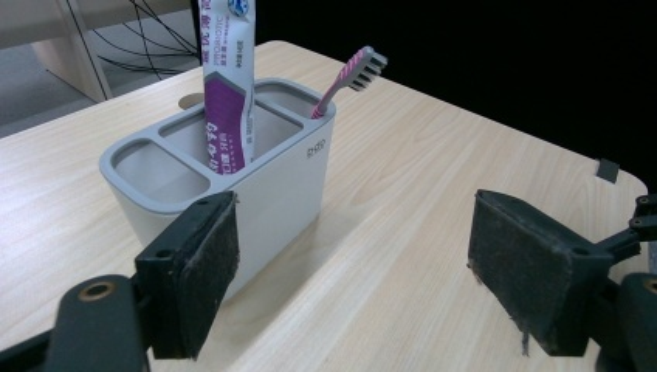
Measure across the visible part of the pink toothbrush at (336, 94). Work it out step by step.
Real size ≈ 6.2 cm
Endpoints: (313, 118), (378, 53)
Size in pixels = √((378 - 313)² + (118 - 53)²) = 92 px
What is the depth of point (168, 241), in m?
0.07
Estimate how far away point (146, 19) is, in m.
2.13
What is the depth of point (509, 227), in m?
0.08
